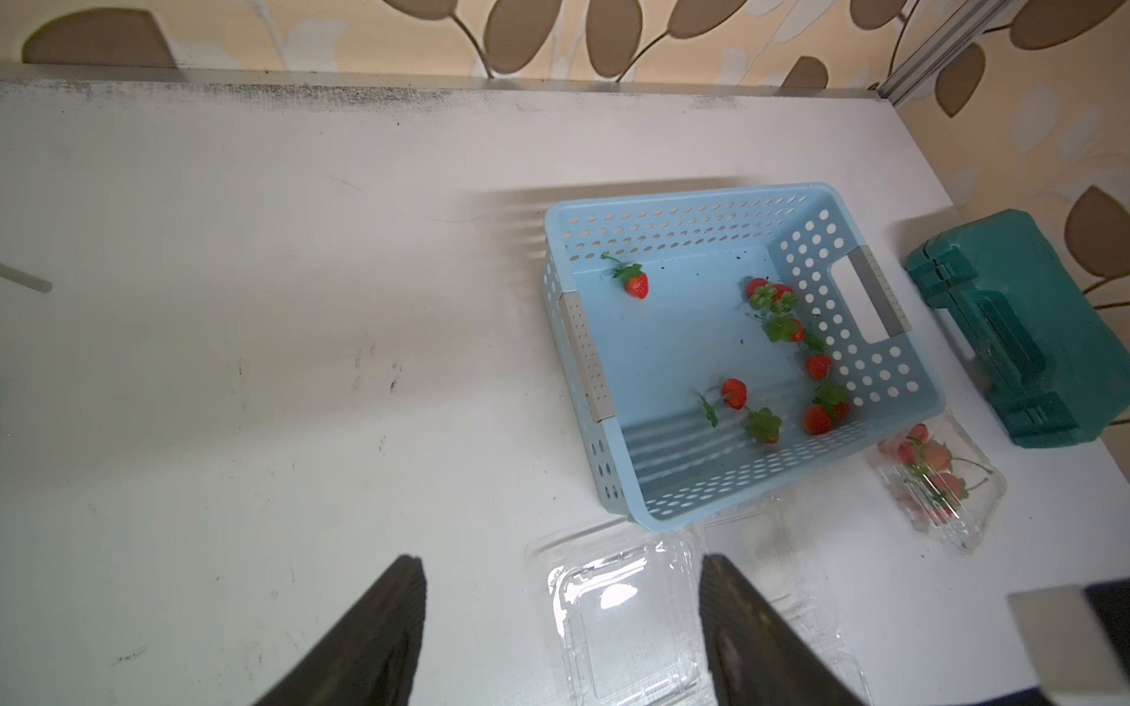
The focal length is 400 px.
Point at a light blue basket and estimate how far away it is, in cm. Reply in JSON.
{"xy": [672, 205], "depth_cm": 32.1}
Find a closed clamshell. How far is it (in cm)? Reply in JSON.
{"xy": [954, 520], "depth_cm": 38.1}
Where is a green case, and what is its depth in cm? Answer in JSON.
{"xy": [1026, 330], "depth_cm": 42.9}
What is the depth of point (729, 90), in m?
0.533
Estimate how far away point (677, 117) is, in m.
0.477
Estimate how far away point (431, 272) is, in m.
0.327
